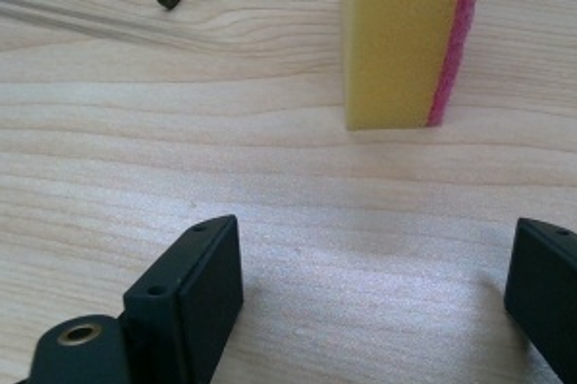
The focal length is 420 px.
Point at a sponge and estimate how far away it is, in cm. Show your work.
Position in the image: (406, 33)
Edges: (344, 64), (458, 64)
Apparent size = 458 - 344 = 114 px
True size ≈ 3.0 cm
Distance = focal length * true size / apparent size = 420 * 3.0 / 114 = 11.1 cm
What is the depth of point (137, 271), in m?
0.111
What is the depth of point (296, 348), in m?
0.102
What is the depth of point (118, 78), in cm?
14.4
